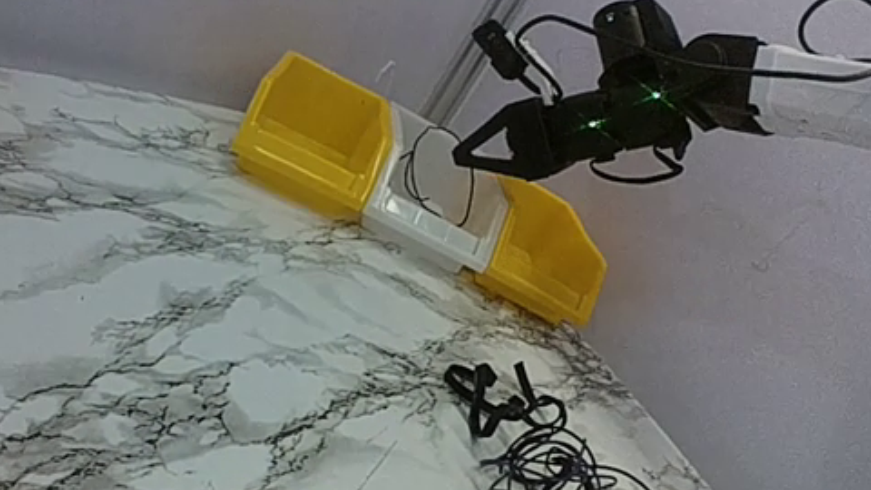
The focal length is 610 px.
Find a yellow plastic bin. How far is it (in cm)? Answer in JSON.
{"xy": [307, 117], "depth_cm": 63.2}
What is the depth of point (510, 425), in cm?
41.0
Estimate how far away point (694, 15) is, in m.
0.552
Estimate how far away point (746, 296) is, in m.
0.519
